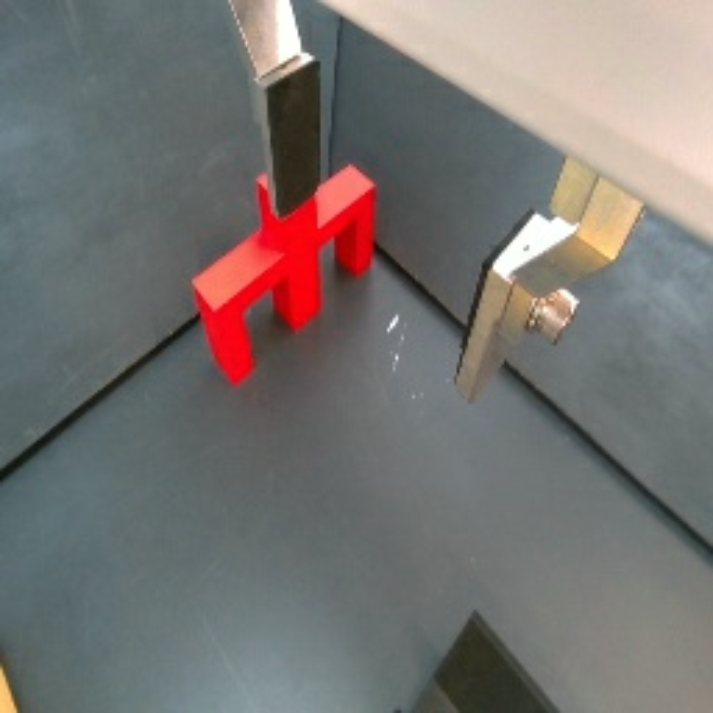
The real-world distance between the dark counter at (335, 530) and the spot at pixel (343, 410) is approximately 7.2 cm.
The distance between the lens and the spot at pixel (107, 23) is 32.8 cm.
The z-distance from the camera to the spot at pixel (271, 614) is 27.1 cm.
